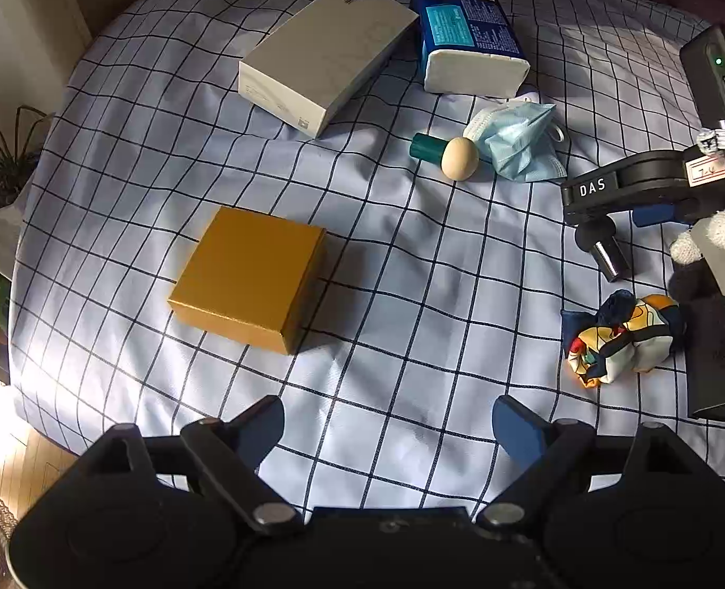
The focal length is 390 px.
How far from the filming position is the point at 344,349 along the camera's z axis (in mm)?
253

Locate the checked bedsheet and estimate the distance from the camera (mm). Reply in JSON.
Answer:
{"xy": [382, 284], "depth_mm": 276}

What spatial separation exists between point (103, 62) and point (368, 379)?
464 mm

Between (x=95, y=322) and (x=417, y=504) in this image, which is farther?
(x=95, y=322)

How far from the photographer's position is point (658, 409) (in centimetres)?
21.0

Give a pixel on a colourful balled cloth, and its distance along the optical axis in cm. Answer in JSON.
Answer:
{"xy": [623, 338], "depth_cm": 19.9}

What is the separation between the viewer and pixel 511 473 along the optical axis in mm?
208

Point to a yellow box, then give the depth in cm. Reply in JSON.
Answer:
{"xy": [250, 277], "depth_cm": 24.3}

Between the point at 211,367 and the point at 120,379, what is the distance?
85 millimetres

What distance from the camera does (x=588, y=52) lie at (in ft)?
1.24

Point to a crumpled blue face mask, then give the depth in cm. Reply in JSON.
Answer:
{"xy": [520, 141], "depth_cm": 29.3}

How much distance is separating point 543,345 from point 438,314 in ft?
0.25

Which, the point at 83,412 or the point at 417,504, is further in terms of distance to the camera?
the point at 83,412

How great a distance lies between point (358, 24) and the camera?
313 millimetres

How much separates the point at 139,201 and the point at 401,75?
0.29 meters

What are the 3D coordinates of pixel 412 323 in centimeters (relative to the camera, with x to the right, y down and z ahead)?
(3.3, 2.0, 26.1)

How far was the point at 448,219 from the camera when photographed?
1.024 feet

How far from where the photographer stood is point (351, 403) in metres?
0.23

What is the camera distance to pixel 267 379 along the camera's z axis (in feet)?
0.81

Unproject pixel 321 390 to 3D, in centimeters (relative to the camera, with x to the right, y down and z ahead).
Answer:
(-2.6, 6.0, 24.0)

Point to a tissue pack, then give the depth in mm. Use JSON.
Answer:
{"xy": [468, 38], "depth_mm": 300}

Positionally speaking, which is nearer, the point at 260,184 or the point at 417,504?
the point at 417,504

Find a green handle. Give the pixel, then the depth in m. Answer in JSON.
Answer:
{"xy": [428, 147], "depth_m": 0.312}
